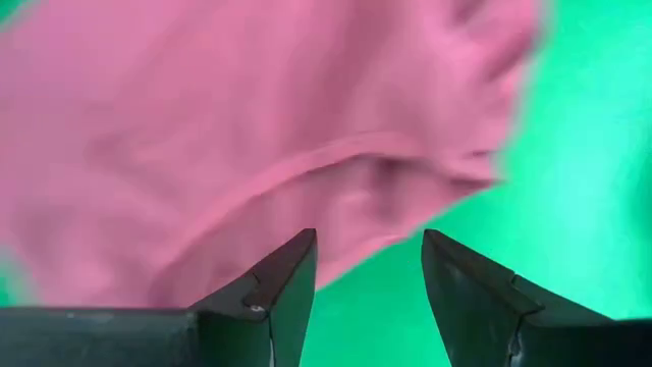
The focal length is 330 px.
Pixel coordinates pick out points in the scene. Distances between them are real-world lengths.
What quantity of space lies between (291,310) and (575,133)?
160 millimetres

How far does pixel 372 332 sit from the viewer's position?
0.147 m

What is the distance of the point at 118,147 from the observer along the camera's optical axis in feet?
0.450

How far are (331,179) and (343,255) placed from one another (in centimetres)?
3.4

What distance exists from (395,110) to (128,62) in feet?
0.380

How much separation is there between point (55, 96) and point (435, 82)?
162mm

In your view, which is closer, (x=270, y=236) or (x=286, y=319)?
(x=286, y=319)

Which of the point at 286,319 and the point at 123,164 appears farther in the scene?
the point at 123,164

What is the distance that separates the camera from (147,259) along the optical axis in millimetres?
139

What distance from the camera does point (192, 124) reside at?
0.139 meters

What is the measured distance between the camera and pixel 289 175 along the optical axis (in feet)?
0.473

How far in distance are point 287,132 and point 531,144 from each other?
113 mm

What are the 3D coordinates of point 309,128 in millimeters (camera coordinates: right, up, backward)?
(-9, 26, -146)

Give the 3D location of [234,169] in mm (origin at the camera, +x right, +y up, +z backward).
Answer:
(-41, 8, -142)

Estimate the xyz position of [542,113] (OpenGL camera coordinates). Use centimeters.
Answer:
(10.1, 3.5, -15.4)

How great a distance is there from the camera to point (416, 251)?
149 millimetres

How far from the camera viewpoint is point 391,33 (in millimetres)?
147

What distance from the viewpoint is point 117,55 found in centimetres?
13.7

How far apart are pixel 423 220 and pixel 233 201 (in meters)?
0.084

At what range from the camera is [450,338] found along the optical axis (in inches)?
3.27
